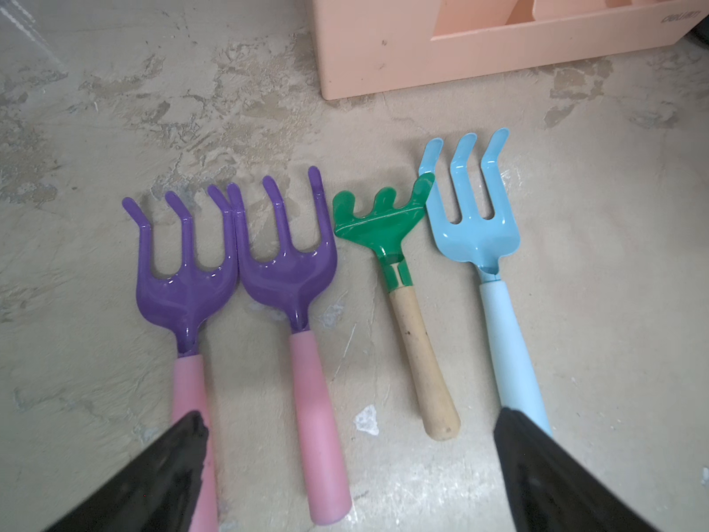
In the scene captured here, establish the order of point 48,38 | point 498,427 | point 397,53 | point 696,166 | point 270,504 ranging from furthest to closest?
point 48,38, point 696,166, point 397,53, point 270,504, point 498,427

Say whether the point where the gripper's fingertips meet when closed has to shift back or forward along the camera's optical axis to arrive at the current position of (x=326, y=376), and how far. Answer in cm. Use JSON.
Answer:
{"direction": "forward", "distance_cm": 11.1}

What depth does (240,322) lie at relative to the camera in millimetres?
216

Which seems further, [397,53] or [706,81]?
[706,81]

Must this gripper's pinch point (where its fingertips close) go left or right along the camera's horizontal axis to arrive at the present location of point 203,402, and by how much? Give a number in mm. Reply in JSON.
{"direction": "left", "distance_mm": 96}

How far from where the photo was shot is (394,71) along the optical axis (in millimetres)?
230

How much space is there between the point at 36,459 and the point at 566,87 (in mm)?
476

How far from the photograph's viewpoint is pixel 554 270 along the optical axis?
223mm

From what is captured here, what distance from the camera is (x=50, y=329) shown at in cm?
21.5

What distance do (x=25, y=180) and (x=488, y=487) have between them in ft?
1.33

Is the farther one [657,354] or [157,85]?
[157,85]

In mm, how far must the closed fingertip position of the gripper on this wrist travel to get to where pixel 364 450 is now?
121

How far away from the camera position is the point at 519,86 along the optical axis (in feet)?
0.84

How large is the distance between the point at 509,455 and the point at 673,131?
0.31 meters

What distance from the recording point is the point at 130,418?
0.20 m

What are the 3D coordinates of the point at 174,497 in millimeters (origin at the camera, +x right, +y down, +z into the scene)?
(-48, 58, 81)

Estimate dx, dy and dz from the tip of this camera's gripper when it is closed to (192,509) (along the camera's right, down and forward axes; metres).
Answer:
(-0.048, 0.019, -0.007)

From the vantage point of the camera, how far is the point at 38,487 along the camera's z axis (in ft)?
0.64

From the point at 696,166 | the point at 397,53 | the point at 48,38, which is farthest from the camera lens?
the point at 48,38

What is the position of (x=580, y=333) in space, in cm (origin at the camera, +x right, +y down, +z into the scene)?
(16.3, 4.5, 21.3)

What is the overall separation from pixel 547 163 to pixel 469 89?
0.291 feet

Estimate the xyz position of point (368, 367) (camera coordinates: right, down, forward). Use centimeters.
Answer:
(1.0, 6.6, 20.9)

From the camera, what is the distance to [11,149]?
0.25 metres

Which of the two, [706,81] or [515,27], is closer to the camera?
[515,27]

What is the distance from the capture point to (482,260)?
0.712ft

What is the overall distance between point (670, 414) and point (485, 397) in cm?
12.6

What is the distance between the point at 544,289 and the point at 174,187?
11.66 inches
